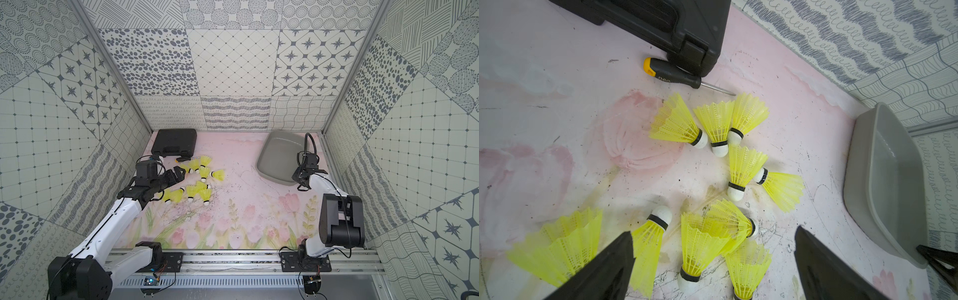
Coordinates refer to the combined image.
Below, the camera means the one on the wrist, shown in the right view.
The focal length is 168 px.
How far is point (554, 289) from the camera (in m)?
0.16
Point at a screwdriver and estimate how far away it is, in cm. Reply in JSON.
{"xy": [672, 74], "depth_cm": 24.9}
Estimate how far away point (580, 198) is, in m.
0.19
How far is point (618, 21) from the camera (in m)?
0.22
